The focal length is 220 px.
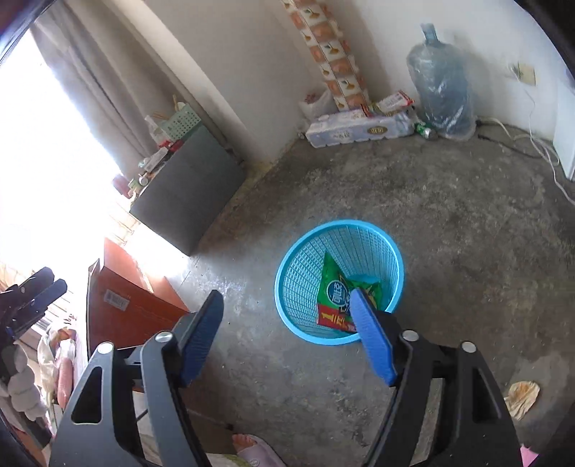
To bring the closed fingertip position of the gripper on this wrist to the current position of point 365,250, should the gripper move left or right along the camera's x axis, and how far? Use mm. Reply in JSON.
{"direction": "right", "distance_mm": 170}

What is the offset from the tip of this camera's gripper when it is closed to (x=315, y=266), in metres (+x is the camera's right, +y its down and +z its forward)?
(0.066, 0.027, 0.367)

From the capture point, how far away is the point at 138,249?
156.1 cm

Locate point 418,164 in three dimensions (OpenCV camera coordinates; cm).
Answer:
(48.9, -27.1, 67.9)

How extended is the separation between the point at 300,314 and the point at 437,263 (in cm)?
38.1

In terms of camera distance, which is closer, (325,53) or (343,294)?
(343,294)

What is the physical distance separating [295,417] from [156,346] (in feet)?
1.847

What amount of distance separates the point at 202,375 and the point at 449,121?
4.375 feet

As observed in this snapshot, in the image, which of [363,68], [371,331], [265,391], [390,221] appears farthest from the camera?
[363,68]

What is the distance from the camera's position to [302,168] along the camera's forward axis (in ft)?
3.294

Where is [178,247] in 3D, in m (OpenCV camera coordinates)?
(-0.539, 0.048, 1.021)

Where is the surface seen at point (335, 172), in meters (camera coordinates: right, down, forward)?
(0.204, -0.267, 0.872)

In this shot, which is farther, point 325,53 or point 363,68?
point 363,68

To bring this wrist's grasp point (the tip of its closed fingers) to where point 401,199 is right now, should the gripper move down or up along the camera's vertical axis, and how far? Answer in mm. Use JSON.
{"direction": "up", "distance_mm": 161}

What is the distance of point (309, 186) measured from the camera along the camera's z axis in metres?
0.899

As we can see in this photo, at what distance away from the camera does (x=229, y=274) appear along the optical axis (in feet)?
2.773

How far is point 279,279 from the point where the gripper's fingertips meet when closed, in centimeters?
31.2

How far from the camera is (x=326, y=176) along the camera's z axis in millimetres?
887

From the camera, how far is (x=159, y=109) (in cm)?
93.9

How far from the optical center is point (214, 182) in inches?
42.20

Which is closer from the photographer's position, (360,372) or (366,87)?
(360,372)

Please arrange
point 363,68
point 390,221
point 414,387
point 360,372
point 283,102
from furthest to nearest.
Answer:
point 283,102, point 363,68, point 390,221, point 360,372, point 414,387

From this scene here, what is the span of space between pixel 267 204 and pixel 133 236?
5.662 feet

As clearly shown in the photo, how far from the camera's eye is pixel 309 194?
0.873 metres

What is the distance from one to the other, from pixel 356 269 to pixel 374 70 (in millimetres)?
1005

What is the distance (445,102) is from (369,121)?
35.6cm

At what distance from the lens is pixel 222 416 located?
0.509 meters
